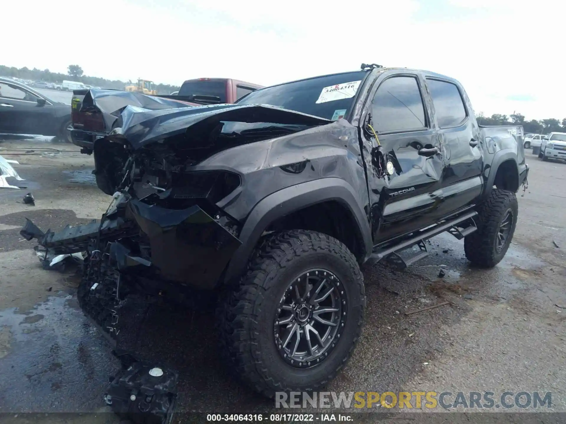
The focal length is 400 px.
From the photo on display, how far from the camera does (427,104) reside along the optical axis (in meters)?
3.62

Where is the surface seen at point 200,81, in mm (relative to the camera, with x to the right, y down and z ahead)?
(-1773, -2817, 8711)

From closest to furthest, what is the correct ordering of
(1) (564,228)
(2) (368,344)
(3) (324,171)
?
(3) (324,171) < (2) (368,344) < (1) (564,228)

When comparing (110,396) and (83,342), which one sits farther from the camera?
(83,342)

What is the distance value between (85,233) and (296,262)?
5.80 feet

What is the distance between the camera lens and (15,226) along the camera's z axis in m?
4.79

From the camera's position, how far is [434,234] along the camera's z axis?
12.3ft

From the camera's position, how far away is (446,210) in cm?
376

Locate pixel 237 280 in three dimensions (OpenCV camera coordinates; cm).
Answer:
(-24, 36, 211)

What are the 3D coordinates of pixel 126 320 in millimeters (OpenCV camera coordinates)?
(-1191, 827, 3072)

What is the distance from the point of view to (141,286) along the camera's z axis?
2383 mm

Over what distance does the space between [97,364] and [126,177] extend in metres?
1.21

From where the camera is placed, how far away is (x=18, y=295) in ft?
10.7

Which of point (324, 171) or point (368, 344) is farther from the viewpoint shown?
point (368, 344)

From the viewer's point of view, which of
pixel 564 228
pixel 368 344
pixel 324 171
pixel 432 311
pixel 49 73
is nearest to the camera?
pixel 324 171

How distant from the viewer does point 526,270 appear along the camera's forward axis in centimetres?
475

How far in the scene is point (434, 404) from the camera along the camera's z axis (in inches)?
93.3

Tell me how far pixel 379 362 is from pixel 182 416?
4.38 ft

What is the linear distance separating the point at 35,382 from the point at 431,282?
3522 millimetres

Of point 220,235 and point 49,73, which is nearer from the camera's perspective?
point 220,235

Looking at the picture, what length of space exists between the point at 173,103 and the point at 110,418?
5.10 m

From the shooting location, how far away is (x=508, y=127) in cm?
489

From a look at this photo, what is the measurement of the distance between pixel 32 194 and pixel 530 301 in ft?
22.5
